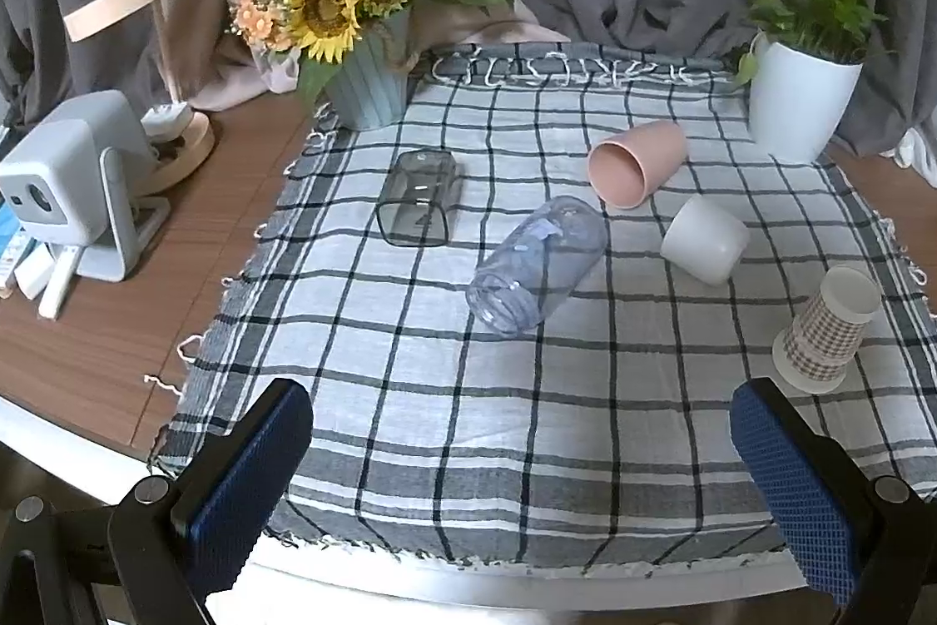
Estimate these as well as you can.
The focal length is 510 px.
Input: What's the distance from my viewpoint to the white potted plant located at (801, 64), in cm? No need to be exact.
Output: About 49 cm
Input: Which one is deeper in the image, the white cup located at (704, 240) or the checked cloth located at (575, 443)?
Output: The white cup
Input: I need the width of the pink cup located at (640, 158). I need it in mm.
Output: About 64 mm
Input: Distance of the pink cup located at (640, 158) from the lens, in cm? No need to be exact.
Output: About 48 cm
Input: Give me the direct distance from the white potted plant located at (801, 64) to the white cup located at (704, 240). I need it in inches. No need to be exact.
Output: About 10 in
